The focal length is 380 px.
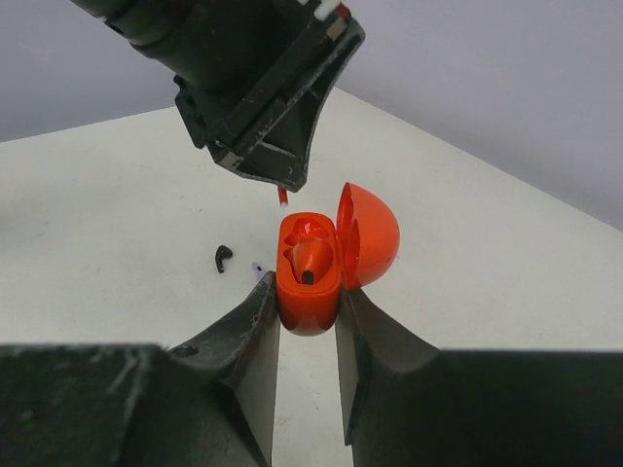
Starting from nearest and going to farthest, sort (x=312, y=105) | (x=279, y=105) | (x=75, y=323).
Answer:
(x=279, y=105) → (x=312, y=105) → (x=75, y=323)

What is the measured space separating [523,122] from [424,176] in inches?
6.67

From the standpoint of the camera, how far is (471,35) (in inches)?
22.34

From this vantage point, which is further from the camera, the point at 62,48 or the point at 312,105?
the point at 62,48

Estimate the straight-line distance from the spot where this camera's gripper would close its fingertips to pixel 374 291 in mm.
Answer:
243

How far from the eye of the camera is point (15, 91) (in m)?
0.58

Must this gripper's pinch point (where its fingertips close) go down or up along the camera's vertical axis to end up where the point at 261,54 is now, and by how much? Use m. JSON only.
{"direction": "up", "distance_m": 0.101}

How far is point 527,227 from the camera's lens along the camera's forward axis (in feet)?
1.59

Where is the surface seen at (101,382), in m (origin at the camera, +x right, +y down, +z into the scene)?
(-0.018, 0.013, 0.032)

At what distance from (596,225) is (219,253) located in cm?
48.6

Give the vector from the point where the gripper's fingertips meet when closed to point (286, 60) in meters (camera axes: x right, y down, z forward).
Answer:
(-0.011, -0.097, 0.022)

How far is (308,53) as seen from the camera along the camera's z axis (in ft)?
0.57

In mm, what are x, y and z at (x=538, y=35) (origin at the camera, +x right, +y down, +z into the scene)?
(302, -268, 501)

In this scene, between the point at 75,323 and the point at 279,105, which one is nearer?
the point at 279,105

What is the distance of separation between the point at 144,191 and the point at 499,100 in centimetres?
52.6

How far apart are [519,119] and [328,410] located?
19.89 inches

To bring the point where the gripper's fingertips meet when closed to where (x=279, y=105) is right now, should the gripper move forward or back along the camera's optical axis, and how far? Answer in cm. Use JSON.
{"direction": "forward", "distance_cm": 3.9}

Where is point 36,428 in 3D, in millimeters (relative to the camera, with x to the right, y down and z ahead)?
(-22, 15, 30)

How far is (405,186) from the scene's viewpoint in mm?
531

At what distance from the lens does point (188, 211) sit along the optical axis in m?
0.45

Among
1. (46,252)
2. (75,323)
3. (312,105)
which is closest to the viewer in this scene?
(312,105)

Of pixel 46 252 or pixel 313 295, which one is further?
pixel 46 252

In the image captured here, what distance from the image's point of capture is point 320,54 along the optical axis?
0.593 ft

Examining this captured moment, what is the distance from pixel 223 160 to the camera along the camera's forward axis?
19.0 cm

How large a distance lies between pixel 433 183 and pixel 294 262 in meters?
0.47

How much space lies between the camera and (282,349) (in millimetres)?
323

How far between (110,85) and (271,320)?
0.71 meters
